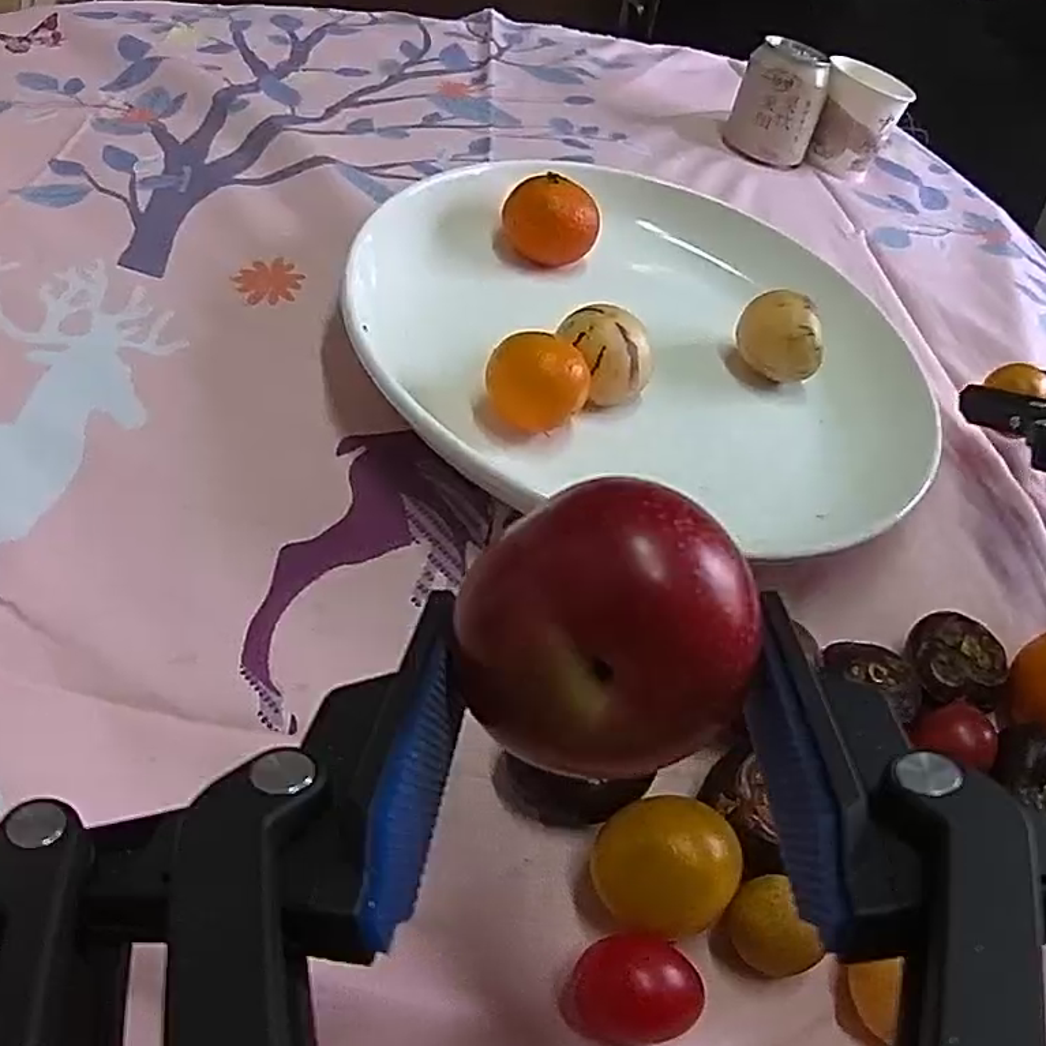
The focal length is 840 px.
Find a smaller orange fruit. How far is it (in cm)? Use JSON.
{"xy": [548, 221], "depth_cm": 37.7}
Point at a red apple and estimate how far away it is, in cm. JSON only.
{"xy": [610, 621], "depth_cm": 9.7}
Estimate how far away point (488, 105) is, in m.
0.558
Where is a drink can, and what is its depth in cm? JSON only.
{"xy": [784, 79], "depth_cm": 57.0}
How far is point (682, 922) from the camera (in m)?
0.171
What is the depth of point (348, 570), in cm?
25.0
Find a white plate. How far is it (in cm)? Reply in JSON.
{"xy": [814, 467], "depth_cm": 33.9}
